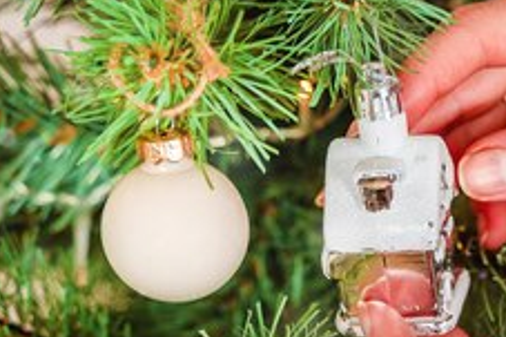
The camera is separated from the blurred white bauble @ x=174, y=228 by 44.2 centimetres.
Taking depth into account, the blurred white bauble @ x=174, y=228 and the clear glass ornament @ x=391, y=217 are 6.0 centimetres apart.
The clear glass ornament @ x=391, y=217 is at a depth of 44.9 centimetres.
